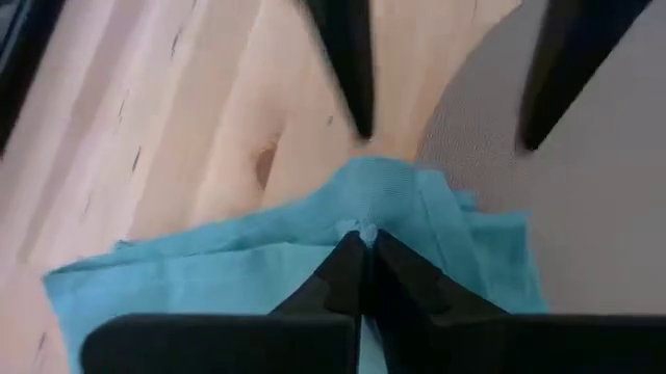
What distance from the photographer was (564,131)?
0.567 ft

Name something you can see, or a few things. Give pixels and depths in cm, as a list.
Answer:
- light blue cloth napkin (281, 259): 16.8 cm

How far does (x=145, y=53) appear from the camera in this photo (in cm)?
25.2

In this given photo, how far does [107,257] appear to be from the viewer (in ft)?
0.614

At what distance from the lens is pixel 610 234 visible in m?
0.159

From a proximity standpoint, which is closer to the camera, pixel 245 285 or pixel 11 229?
pixel 245 285

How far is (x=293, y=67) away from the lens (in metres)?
0.219

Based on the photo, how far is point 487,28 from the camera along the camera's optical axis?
7.62 inches

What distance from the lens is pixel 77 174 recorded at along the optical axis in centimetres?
24.4

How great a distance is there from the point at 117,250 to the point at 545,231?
230 mm

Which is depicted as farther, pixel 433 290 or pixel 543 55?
pixel 543 55

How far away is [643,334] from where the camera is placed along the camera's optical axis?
3.4 cm

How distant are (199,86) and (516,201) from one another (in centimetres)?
21.3

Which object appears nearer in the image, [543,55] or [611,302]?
[543,55]

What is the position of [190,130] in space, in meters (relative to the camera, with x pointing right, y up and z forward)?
(-0.098, 0.041, 0.228)

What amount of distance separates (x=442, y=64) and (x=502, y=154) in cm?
6.2

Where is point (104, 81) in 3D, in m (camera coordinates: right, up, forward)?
(-0.177, 0.084, 0.256)

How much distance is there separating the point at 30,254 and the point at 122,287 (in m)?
0.118
